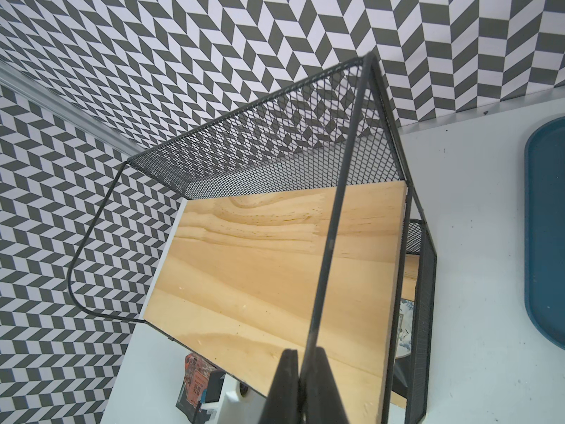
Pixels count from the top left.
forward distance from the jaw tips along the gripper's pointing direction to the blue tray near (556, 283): 4.6 inches.
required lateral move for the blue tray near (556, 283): Right.
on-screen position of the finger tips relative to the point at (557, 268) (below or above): Below.
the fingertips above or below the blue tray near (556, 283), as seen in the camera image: Below.
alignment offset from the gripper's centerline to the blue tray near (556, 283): Right 10.2 inches / down 2.5 inches.
